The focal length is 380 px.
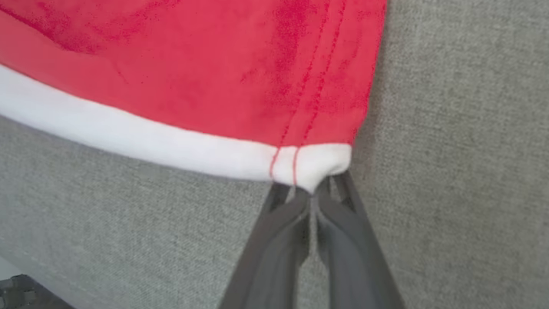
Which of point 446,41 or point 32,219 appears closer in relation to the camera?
point 446,41

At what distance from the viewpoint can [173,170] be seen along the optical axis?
0.454 feet

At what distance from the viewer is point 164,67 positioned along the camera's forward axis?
5.46 inches

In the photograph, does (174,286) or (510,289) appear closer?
(510,289)

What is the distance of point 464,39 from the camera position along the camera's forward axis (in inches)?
3.89

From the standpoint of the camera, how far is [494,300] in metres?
0.094

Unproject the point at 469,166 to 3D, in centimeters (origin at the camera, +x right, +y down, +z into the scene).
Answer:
(5.1, 0.3, 9.5)

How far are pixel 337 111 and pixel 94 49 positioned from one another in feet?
0.342

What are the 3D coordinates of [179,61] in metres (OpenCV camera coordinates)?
(-0.034, -0.033, 0.136)

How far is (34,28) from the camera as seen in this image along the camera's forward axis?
0.543 feet

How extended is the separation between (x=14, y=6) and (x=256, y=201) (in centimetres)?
14.3

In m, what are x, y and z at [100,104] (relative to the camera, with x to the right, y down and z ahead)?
(-0.063, -0.019, 0.145)

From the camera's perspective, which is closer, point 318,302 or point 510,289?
point 510,289

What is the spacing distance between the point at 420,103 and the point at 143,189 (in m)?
0.101

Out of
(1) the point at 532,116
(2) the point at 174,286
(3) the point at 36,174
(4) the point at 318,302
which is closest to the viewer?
(1) the point at 532,116

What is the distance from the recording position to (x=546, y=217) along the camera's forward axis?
0.284 feet

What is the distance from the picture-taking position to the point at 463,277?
97 mm

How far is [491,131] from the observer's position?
0.093m

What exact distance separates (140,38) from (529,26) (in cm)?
13.2

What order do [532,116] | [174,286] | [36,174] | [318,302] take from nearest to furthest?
1. [532,116]
2. [318,302]
3. [174,286]
4. [36,174]

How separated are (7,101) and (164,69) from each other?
0.071 meters

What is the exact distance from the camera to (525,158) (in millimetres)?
89
